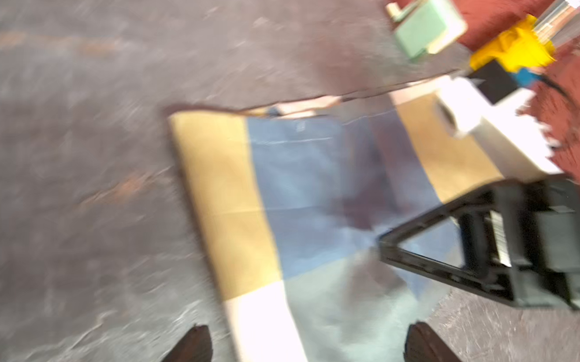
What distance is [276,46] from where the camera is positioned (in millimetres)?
314

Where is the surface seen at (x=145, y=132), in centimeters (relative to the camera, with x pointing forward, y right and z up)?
(21.8, -10.3, 3.3)

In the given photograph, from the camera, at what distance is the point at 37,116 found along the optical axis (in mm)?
189

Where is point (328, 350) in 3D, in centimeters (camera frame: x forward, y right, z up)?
(21.3, 2.8, -11.2)

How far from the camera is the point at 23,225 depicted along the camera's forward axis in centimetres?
17.1

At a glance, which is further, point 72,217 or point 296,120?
point 296,120

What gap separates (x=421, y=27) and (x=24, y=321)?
20.05 inches

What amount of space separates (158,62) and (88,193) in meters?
0.109

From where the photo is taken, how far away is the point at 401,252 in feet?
0.662

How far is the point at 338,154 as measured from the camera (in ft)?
0.978

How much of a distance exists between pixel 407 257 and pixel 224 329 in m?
0.131

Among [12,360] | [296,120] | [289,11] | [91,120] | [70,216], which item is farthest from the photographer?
[289,11]

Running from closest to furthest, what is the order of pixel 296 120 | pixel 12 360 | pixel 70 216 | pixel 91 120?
pixel 12 360 < pixel 70 216 < pixel 91 120 < pixel 296 120

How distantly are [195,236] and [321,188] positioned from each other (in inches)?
4.51

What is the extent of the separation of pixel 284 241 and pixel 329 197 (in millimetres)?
68

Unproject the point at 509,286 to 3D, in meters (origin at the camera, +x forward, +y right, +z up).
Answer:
(0.164, 0.127, -0.057)

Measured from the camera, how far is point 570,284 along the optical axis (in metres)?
0.146

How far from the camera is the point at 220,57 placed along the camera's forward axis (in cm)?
27.2

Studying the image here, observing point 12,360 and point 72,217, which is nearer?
point 12,360

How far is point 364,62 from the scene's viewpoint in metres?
0.391

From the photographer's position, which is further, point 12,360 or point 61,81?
point 61,81

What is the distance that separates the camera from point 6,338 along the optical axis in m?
0.156
